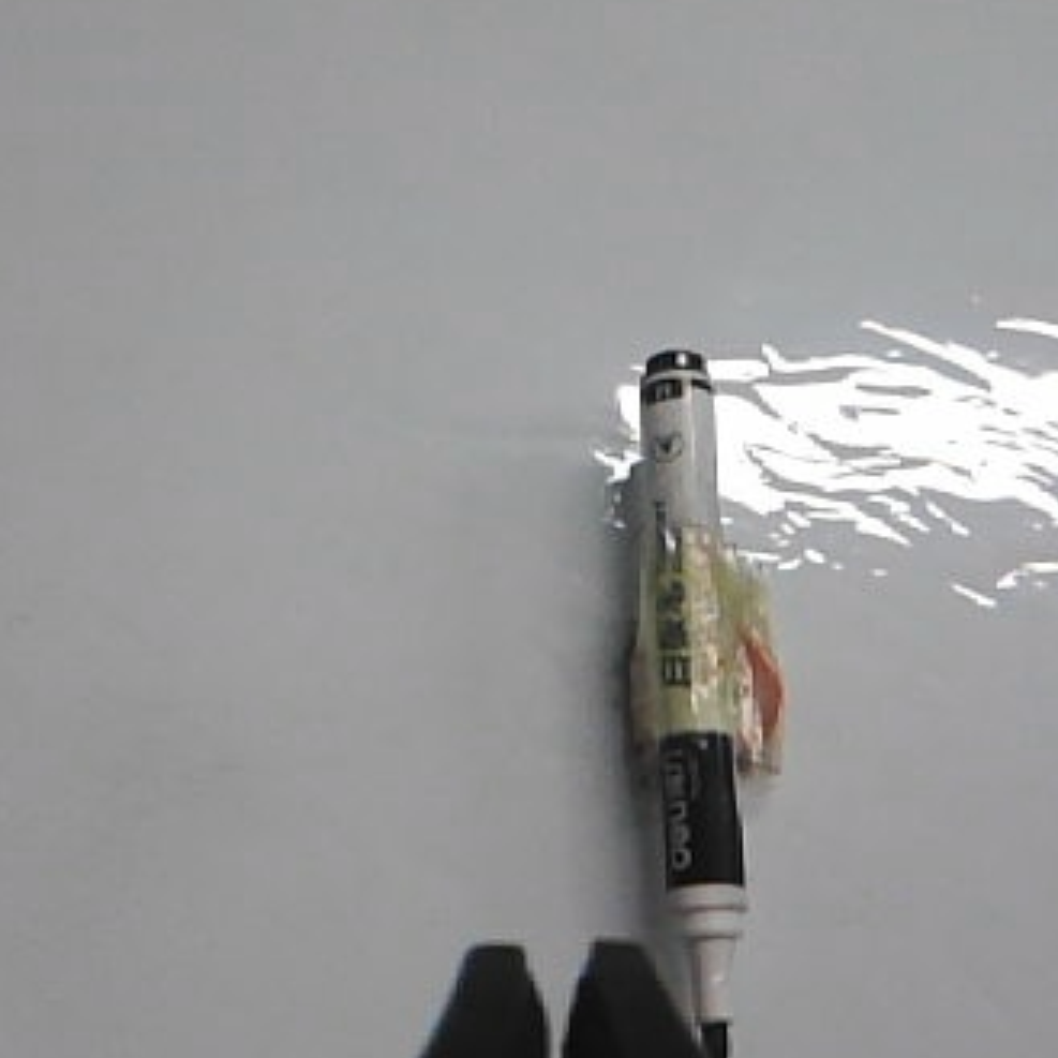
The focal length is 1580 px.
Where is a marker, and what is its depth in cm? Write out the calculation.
Location: (686, 625)
Edge pixels: (658, 355), (729, 1053)
Span in pixels = sqrt((729 - 658)**2 + (1053 - 355)**2) = 702 px
Physical span ~ 13.5 cm
Depth = focal length * physical span / span in pixels = 1580 * 13.5 / 702 = 30.4 cm
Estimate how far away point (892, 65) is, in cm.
38.1
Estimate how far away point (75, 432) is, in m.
0.338
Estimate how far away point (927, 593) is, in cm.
33.1
